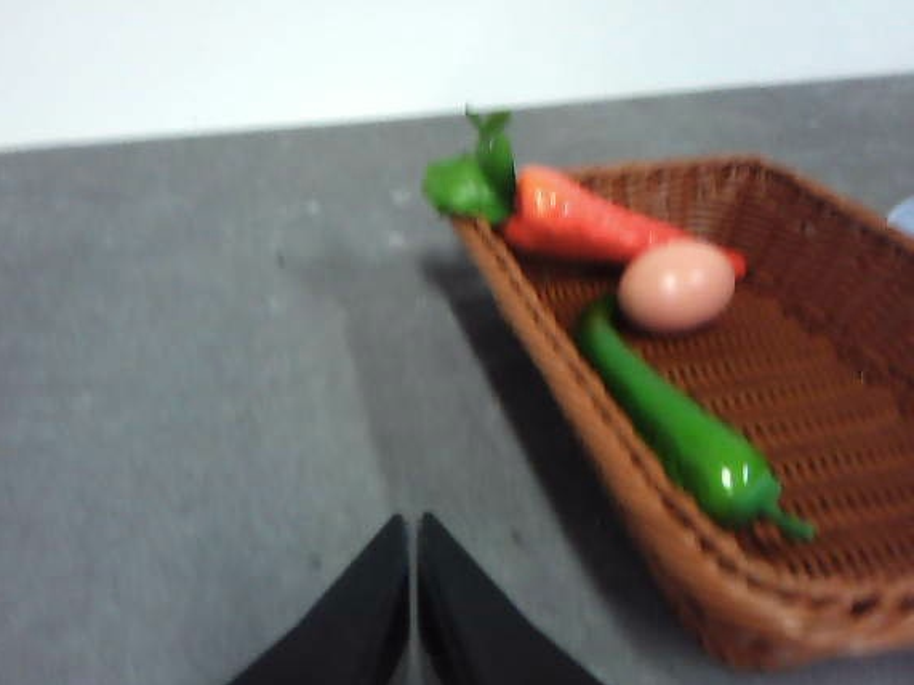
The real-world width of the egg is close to 55 millimetres.
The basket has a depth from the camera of 179 millimetres.
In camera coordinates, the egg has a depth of 346 millimetres.
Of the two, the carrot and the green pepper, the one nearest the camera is the green pepper.
